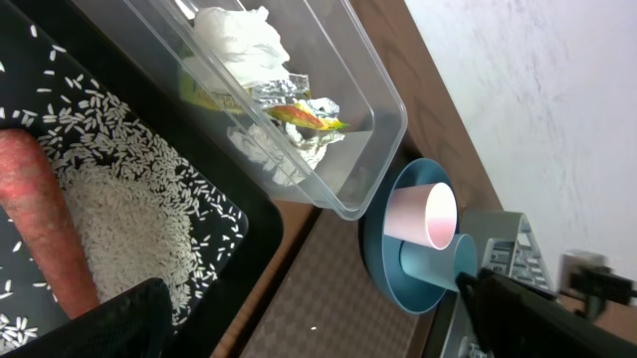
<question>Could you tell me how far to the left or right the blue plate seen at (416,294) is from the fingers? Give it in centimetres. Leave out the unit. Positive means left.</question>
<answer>-13.2</answer>
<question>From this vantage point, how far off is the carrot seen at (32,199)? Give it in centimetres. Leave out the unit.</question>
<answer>17.4</answer>
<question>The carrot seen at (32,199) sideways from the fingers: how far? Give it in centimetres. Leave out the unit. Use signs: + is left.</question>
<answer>+15.7</answer>
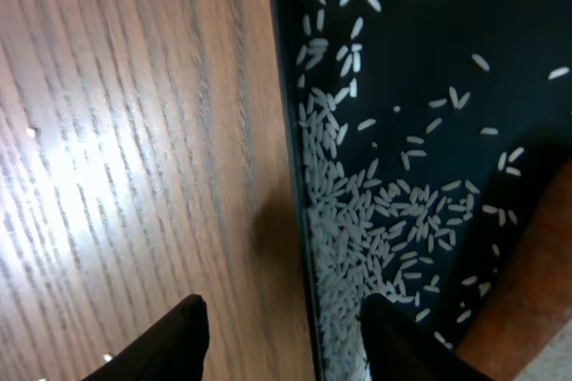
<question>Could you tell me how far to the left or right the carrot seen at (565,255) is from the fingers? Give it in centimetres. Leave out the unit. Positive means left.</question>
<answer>-10.4</answer>
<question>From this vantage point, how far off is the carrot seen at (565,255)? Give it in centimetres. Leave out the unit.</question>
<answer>12.4</answer>
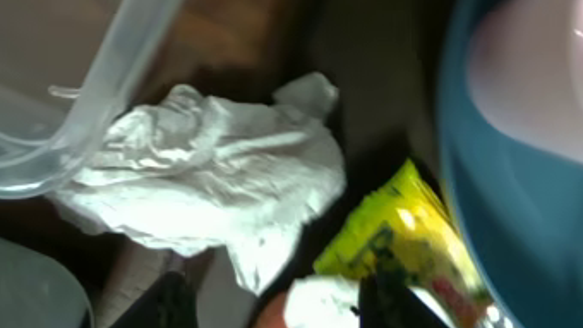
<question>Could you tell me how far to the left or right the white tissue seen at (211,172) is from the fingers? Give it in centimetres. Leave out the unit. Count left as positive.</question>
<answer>+1.8</answer>
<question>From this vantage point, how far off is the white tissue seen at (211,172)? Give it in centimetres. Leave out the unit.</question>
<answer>17.4</answer>
